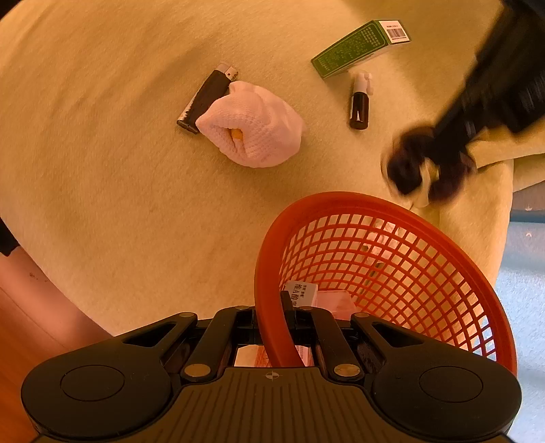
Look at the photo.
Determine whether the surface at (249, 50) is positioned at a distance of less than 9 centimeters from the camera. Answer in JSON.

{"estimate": false}

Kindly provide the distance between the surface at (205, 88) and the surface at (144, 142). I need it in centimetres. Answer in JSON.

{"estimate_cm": 7.1}

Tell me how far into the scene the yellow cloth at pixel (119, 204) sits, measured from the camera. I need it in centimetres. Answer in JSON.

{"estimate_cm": 17.5}

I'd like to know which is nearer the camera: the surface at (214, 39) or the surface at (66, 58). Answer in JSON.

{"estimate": "surface at (66, 58)"}

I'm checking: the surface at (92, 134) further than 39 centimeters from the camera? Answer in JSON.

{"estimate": false}

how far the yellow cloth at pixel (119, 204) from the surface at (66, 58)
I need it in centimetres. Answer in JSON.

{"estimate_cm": 16.2}

